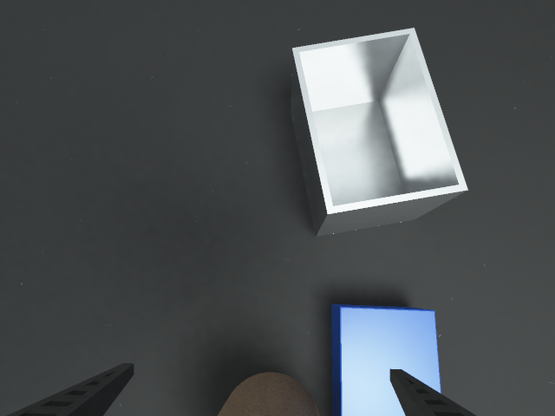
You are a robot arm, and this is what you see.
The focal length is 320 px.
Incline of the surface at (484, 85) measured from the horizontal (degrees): 0
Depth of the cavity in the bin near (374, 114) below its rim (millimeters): 89
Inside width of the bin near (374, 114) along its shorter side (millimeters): 84
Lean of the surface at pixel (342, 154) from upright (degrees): 90
